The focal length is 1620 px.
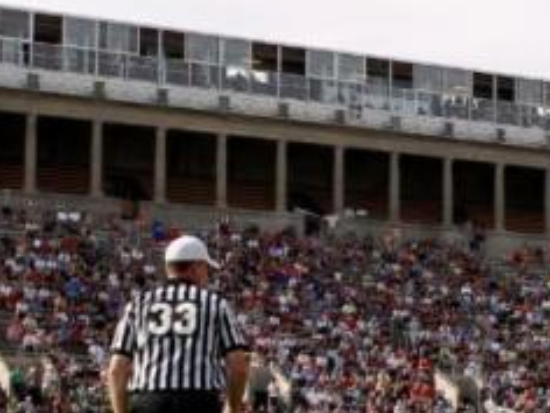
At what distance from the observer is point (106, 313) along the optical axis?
159 feet

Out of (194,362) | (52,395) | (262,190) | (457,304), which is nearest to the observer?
(194,362)

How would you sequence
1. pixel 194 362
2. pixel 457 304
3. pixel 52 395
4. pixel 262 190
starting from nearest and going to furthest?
pixel 194 362 → pixel 52 395 → pixel 457 304 → pixel 262 190

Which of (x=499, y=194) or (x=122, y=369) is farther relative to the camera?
(x=499, y=194)

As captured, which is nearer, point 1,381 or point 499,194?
point 1,381

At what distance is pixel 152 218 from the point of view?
5865cm

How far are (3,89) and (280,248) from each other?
11.9 metres

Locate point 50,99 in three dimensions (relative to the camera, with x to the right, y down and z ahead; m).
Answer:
(-8.40, -4.00, 60.43)

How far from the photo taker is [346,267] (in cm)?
5789

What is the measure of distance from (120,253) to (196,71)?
1366 cm

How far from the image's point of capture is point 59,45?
63077mm

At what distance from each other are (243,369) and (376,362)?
134 feet

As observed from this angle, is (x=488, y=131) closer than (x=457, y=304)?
No

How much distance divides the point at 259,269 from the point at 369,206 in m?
15.2

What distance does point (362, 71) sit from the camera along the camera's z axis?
69.2m

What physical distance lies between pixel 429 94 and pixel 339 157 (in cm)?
665

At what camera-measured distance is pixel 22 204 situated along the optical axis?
56.4 m

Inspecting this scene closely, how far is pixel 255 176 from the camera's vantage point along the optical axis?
67.5 meters

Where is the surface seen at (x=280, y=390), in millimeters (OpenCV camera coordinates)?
(169, 5307, 46437)

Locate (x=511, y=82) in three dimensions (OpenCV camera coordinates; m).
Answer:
(10.60, -5.52, 73.15)

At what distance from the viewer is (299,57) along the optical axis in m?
68.4

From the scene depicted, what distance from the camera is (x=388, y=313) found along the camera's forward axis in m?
54.1

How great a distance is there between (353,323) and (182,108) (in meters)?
14.2
